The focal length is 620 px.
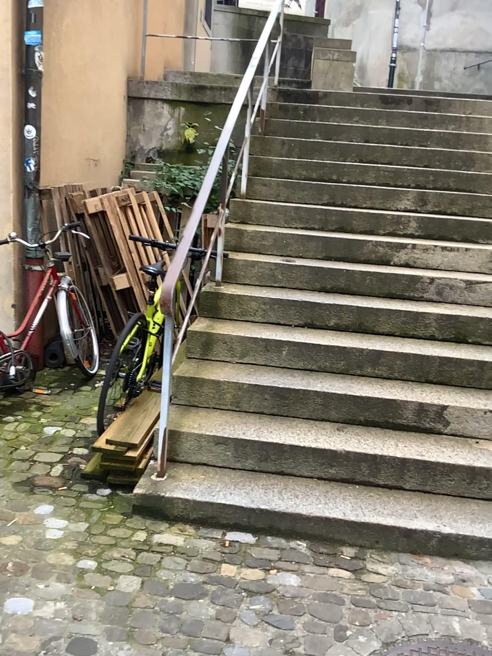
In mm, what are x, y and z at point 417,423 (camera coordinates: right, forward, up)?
(867, 3111, -482)

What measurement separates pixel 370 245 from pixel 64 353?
2234 millimetres

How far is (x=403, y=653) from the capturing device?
2.03 m

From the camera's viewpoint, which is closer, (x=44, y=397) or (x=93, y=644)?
(x=93, y=644)

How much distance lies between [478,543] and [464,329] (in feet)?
4.69

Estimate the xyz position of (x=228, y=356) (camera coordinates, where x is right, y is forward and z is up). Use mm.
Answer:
(-99, 3441, -157)

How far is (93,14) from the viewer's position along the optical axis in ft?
16.2

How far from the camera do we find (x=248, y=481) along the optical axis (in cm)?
285

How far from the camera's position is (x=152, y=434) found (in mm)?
2894

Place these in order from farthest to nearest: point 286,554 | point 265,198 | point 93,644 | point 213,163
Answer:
point 265,198 → point 213,163 → point 286,554 → point 93,644

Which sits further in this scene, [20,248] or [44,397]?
[20,248]

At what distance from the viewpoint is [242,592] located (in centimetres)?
226

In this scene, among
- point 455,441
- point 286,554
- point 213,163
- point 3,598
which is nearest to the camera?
point 3,598

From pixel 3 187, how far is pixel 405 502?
3.05 m

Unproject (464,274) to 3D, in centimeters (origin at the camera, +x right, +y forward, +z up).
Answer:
(139, 393, 34)

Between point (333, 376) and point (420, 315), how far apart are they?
2.40 ft

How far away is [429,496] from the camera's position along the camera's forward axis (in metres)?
2.78

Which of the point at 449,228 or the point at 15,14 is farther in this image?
the point at 449,228

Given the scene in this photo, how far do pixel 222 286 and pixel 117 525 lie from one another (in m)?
1.72

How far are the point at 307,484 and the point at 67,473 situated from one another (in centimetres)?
114

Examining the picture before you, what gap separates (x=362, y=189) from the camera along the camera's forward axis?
15.9ft

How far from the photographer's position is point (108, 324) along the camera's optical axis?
4.77 meters

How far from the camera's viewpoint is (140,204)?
457cm
